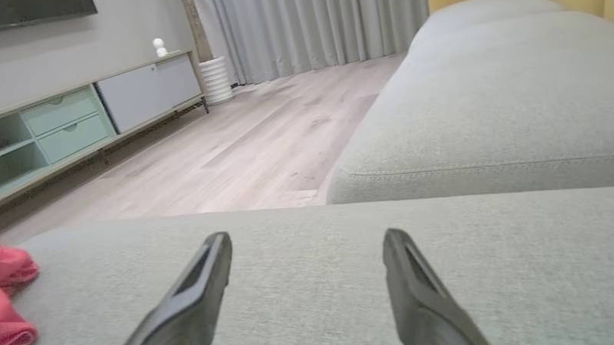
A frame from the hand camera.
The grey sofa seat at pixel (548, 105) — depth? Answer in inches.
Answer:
19.2 inches
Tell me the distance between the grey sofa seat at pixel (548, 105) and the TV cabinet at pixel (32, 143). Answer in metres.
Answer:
2.146 metres
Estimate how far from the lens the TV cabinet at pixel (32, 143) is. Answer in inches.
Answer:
72.9 inches
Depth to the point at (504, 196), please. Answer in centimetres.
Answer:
31.8 centimetres
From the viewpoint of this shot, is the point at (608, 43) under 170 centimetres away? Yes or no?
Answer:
yes
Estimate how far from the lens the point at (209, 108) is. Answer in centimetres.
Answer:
330.3 centimetres
